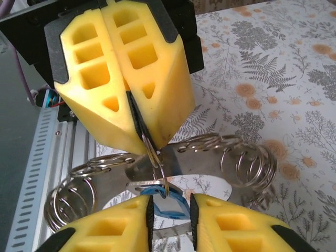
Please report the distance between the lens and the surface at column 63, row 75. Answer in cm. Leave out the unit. 7.7
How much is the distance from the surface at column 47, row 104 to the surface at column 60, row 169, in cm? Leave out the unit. 18.8
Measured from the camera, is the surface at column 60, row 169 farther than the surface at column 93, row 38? Yes
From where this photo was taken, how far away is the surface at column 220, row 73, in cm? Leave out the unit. 47.5
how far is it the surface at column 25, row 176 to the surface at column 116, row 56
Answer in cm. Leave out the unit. 39.4
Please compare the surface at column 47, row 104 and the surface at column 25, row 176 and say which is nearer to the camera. surface at column 25, row 176
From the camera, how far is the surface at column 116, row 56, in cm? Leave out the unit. 7.6
